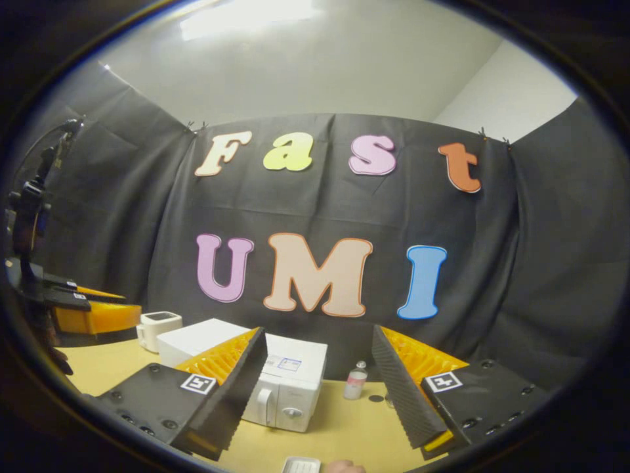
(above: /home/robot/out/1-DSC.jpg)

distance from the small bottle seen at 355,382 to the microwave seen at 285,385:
13.0 inches
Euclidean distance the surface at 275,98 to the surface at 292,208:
60.0 inches
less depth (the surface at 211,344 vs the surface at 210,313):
The surface at 211,344
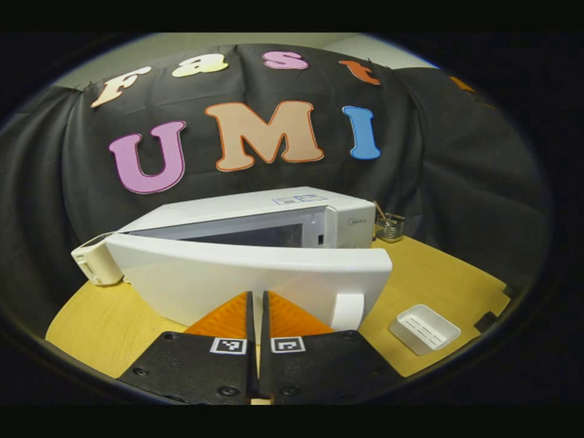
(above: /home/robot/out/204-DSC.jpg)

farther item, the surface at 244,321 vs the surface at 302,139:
The surface at 302,139
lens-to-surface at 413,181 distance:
30.0 inches
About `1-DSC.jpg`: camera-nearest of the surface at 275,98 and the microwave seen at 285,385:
The microwave seen at 285,385
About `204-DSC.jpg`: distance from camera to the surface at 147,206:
20.1 inches
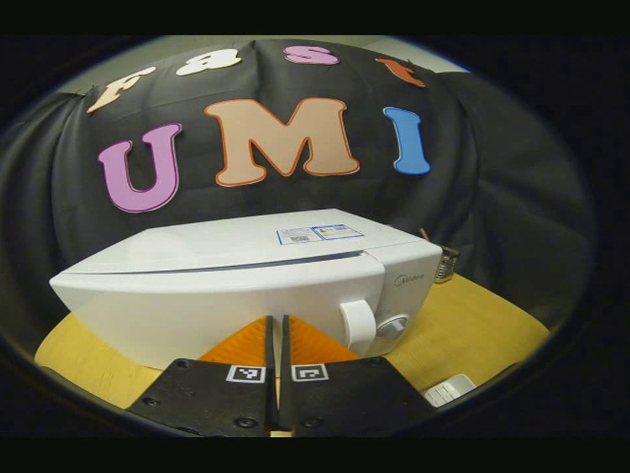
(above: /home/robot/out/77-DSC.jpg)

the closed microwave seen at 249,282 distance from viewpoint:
5.0 inches
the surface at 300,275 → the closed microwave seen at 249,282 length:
1.3 inches
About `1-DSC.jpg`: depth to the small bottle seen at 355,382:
19.9 inches
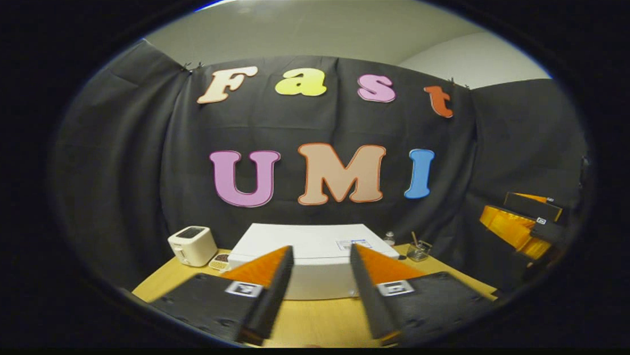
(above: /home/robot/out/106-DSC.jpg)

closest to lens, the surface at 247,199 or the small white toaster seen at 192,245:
The small white toaster seen at 192,245
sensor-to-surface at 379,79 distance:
24.8 inches
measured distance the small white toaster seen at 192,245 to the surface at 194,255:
1.5 inches
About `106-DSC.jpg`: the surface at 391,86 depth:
24.9 inches
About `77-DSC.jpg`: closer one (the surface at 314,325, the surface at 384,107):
The surface at 314,325
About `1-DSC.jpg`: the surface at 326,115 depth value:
33.4 inches
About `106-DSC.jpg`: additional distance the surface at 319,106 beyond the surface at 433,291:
22.9 inches
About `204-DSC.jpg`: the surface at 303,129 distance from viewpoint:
22.5 inches
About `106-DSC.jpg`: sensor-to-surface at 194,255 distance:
17.1 inches
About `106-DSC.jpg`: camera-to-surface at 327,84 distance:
24.4 inches
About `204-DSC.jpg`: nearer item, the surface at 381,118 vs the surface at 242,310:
The surface at 242,310
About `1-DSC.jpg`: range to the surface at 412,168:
28.1 inches
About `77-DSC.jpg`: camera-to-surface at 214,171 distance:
17.1 inches
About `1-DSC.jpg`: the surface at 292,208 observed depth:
30.5 inches
